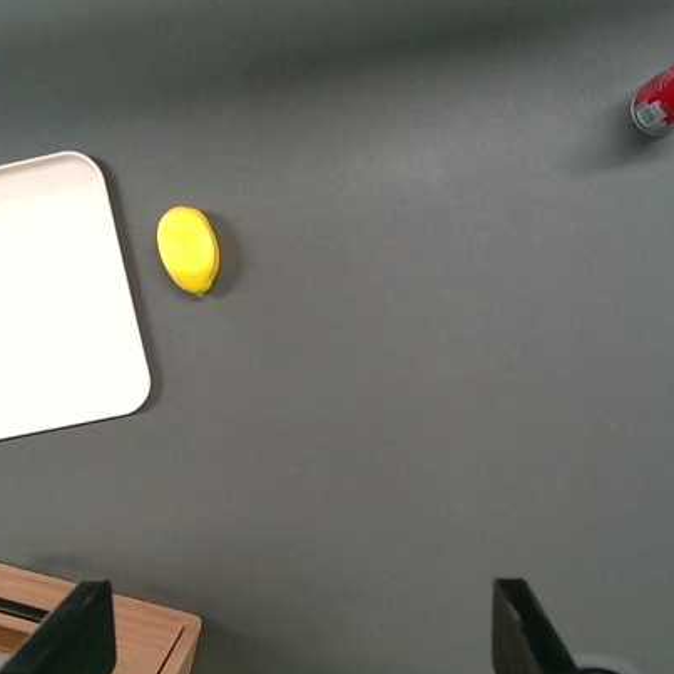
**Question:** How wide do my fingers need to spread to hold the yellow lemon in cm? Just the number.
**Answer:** 5.4

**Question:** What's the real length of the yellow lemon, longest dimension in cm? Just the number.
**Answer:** 8.3

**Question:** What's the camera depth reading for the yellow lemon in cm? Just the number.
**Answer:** 61.3

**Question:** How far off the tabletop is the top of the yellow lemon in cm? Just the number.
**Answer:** 4.1

